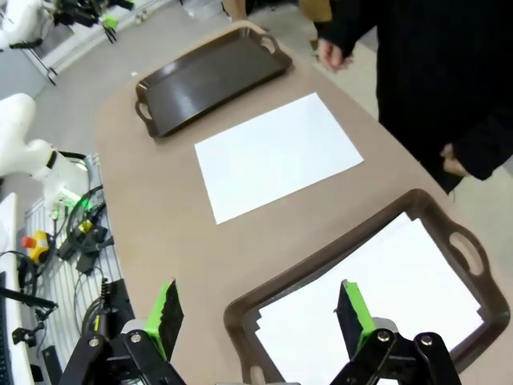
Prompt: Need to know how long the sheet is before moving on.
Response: The estimate for the length of the sheet is 29.6 cm.

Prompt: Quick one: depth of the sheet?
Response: The sheet is at a depth of 56.1 cm.

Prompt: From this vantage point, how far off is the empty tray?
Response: Judging by eye, the empty tray is 72.4 cm from the camera.

